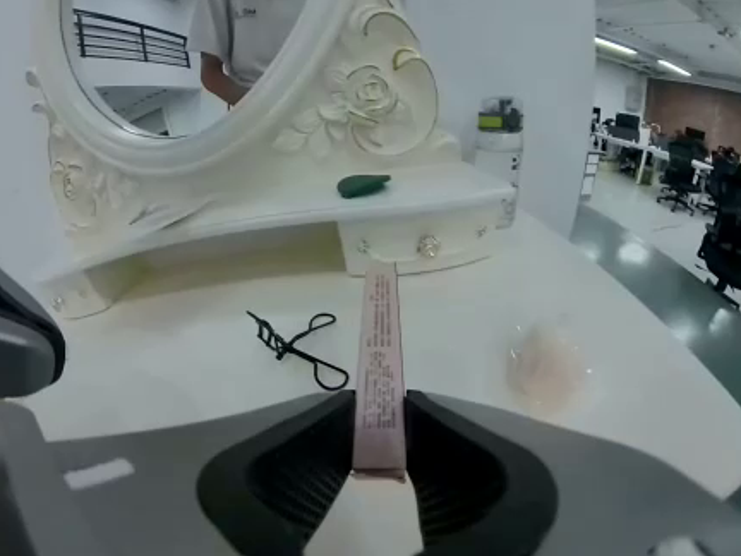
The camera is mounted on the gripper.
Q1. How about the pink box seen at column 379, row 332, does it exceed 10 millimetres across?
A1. Yes.

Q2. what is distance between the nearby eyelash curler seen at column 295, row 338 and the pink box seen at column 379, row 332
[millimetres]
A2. ~117 millimetres.

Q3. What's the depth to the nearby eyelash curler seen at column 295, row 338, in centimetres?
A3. ~21.3 centimetres.

